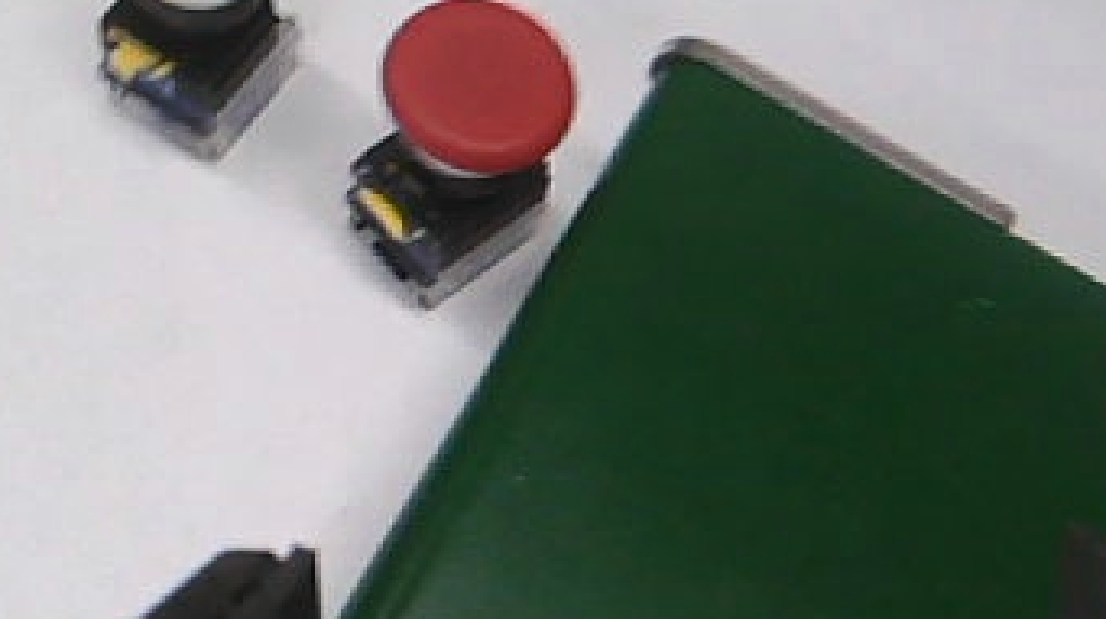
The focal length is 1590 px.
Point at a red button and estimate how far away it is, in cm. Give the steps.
Pixel: (478, 82)
Edge pixels: (384, 87), (572, 87)
Span in pixels = 572 − 384 = 188 px
Actual span ≈ 3.6 cm
Depth = focal length × actual span / span in pixels = 1590 × 3.6 / 188 = 30.4 cm
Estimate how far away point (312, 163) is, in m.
0.37
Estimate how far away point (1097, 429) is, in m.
0.32
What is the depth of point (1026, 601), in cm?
30.2
